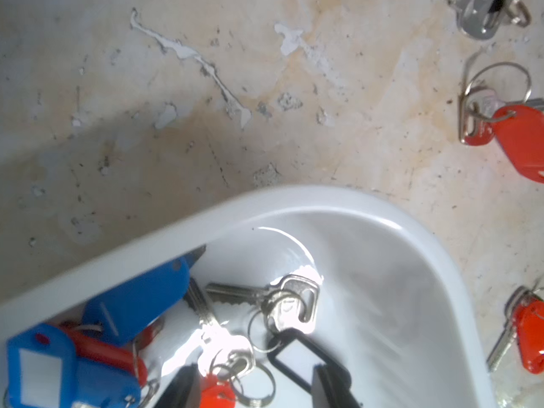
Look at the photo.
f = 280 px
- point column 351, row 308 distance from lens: 138 millimetres.
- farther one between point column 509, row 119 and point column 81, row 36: Point column 509, row 119.
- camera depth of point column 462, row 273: 152 millimetres.
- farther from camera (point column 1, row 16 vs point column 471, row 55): Point column 471, row 55.
